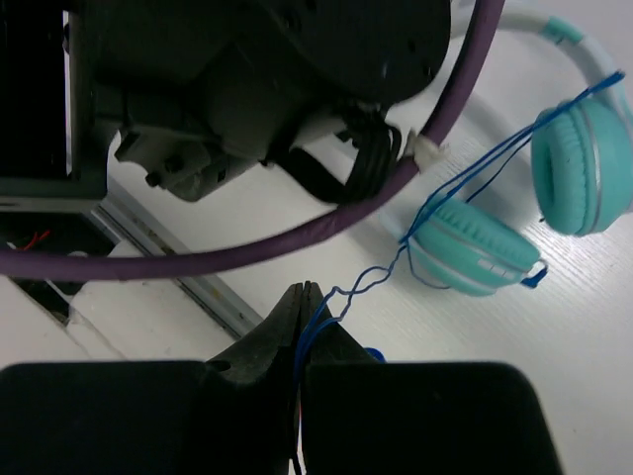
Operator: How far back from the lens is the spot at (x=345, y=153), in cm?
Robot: The spot at (x=345, y=153) lies at roughly 35.9 centimetres from the camera.
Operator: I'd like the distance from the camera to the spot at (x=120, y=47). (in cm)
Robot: The distance from the camera to the spot at (x=120, y=47) is 8.5 centimetres.
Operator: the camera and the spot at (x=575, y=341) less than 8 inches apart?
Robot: No
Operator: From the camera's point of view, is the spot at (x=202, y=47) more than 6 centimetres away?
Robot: Yes
